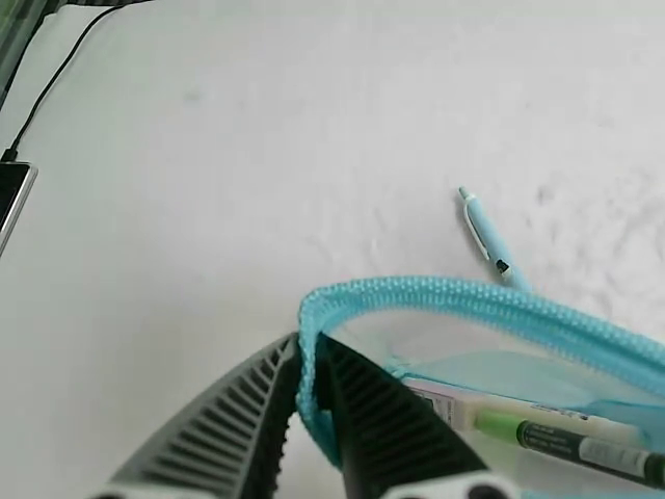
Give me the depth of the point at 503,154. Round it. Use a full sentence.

The point at 503,154 appears at a camera distance of 11 inches.

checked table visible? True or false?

false

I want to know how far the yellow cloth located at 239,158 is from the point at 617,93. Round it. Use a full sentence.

The camera can't see the yellow cloth from here.

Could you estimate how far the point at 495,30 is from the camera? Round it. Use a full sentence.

From where the picture was taken, the point at 495,30 is about 12 inches away.

